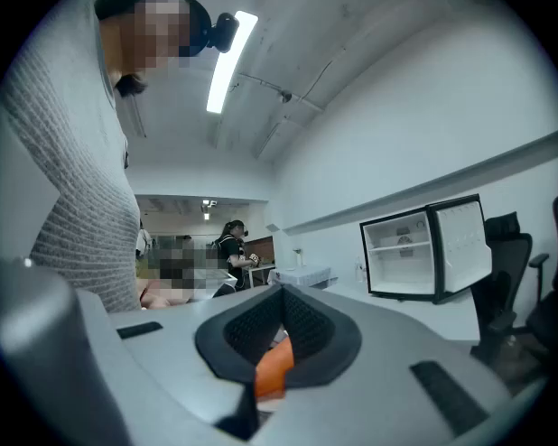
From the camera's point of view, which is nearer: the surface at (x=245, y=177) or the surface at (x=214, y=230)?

the surface at (x=245, y=177)

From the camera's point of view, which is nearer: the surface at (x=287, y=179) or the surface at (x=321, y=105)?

the surface at (x=321, y=105)

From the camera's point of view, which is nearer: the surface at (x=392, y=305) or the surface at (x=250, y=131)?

the surface at (x=392, y=305)

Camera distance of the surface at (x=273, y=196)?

3.03 m

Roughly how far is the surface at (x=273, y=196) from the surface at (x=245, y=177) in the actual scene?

0.74 m

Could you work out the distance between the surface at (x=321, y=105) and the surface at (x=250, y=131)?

1.42 m

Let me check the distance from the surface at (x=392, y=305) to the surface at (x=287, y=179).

2.52 m

